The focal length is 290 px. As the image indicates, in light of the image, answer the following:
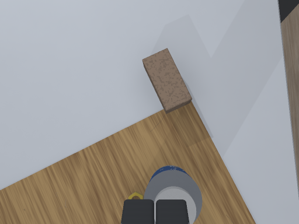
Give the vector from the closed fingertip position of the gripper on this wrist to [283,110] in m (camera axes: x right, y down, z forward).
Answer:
(0.154, -0.042, 0.230)

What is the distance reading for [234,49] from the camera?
353 mm

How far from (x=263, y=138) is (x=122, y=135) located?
164 millimetres

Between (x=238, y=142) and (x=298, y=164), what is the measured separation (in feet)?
2.752

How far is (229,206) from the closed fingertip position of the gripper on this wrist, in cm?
24.4

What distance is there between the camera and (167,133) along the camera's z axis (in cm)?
34.3

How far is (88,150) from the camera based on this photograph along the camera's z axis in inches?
13.57

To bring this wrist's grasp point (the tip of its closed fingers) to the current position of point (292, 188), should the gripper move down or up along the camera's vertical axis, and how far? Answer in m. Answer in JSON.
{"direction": "down", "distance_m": 0.046}

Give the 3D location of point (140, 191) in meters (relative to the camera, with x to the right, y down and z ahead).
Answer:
(-0.010, 0.092, 0.336)

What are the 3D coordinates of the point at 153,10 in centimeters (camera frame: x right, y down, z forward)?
(0.5, -12.7, 36.5)

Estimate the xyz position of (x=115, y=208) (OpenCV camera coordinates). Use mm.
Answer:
(-39, 111, 335)

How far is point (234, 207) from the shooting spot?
0.328 m

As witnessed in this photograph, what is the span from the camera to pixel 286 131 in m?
0.337

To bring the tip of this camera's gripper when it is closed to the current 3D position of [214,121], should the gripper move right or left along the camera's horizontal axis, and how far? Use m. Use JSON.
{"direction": "right", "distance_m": 0.074}

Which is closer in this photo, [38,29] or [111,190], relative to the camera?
[111,190]

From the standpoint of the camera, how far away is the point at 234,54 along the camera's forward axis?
0.352 metres

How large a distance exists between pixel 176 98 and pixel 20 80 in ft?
0.641

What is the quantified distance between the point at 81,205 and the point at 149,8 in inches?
9.93

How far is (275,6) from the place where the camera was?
0.357 metres

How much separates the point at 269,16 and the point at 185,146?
0.189m

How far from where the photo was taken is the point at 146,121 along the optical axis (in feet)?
1.135

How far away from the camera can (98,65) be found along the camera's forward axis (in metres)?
0.359

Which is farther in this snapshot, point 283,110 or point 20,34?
point 20,34

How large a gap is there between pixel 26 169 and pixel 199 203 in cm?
21.8

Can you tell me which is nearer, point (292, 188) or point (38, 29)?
point (292, 188)
